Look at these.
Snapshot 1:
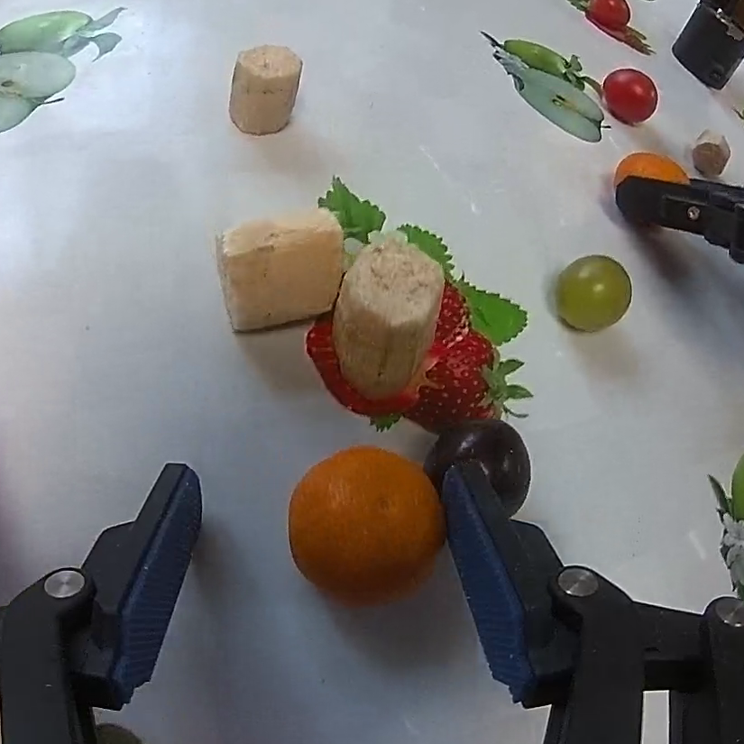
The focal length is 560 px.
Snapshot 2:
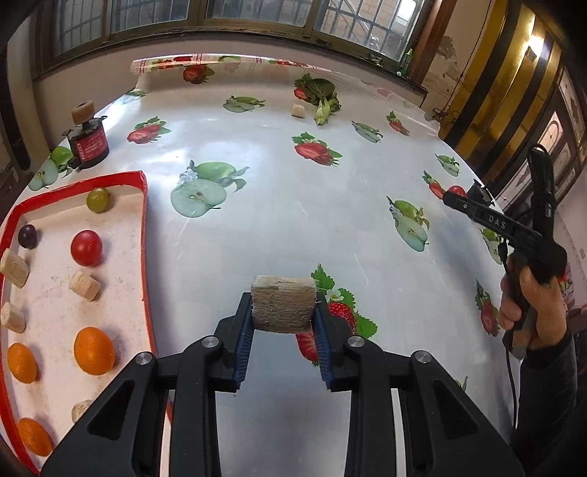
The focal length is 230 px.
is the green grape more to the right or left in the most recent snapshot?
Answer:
left
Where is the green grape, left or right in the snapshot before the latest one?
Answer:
right
